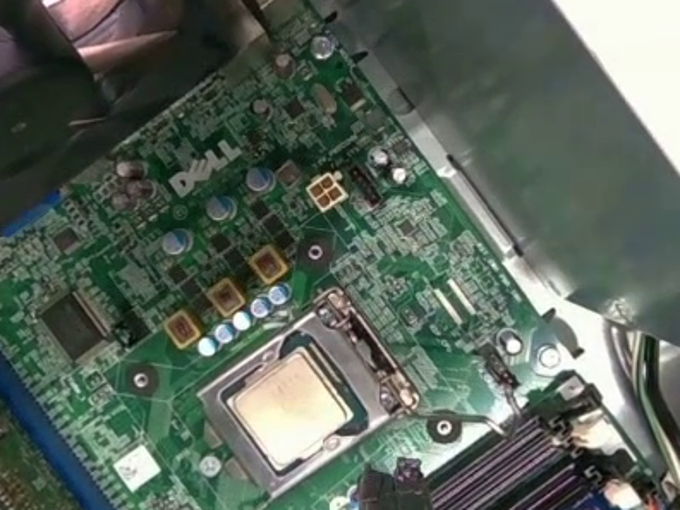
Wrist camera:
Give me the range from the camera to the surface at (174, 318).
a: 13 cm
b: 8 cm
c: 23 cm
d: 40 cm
c
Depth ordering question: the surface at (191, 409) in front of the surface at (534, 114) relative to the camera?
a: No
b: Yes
a
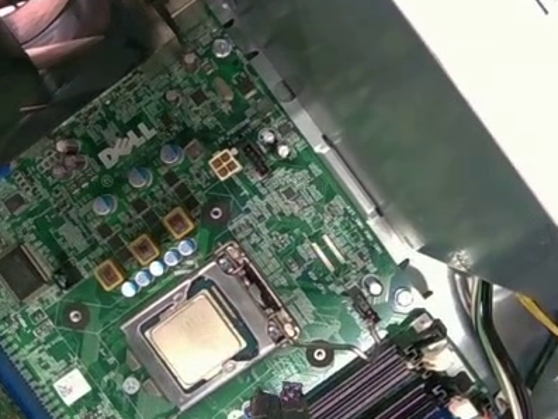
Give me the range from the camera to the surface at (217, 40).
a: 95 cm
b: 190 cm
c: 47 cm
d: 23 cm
d
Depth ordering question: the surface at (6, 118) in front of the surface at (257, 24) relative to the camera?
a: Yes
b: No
a
